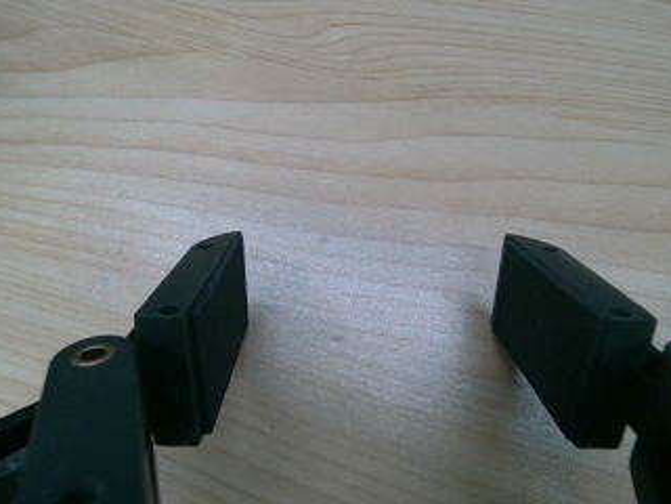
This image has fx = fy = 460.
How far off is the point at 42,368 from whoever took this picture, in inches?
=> 4.0 inches.
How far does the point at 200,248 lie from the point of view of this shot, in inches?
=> 3.4 inches.
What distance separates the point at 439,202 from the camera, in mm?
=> 123 millimetres.
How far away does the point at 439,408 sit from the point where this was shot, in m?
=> 0.098 metres.
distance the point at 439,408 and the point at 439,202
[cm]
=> 5.3 centimetres.
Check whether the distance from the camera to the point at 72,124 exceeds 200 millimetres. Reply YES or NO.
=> NO.
